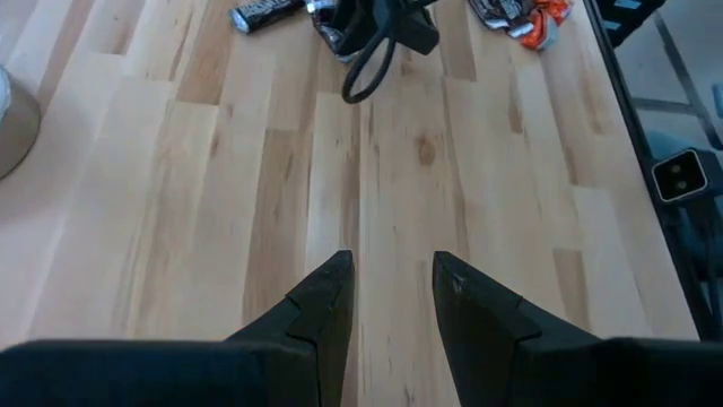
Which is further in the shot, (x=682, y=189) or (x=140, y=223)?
(x=682, y=189)

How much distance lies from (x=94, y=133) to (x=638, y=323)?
50.4 centimetres

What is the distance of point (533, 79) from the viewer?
0.428m

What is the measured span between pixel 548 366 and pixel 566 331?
0.52 inches

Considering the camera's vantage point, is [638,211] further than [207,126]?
Yes

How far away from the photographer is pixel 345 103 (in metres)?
0.364

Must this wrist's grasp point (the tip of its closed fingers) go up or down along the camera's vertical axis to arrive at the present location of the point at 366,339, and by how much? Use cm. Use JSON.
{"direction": "down", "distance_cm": 8.3}

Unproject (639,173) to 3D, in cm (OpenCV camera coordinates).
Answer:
(30.6, -3.6, 40.1)

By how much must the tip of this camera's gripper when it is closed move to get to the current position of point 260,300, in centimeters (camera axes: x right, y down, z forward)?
(-8.8, 5.2, 16.7)

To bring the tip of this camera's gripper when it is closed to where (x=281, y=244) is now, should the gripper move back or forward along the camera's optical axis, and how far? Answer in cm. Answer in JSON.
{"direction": "forward", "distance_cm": 18.6}

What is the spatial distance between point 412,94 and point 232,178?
202mm

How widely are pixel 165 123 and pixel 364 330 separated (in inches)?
9.66

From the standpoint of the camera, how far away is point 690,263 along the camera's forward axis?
36.0 centimetres

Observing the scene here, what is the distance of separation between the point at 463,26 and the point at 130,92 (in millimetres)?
370

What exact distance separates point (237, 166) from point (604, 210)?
0.362 m

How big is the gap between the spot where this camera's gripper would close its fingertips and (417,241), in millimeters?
213

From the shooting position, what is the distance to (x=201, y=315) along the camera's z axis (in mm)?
265

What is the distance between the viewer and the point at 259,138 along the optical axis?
330 millimetres

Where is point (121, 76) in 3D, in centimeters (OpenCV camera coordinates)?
(-22.1, -11.9, 33.0)

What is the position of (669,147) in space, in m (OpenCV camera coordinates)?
(0.354, -0.068, 0.419)

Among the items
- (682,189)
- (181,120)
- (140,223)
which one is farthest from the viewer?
(682,189)

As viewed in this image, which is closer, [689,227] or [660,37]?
[689,227]

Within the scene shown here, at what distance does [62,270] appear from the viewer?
0.259 m

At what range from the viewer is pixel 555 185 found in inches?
14.62

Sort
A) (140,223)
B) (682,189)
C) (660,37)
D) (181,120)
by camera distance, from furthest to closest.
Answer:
(660,37), (682,189), (181,120), (140,223)

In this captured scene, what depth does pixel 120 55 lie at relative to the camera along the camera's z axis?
338mm

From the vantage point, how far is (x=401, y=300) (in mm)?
296
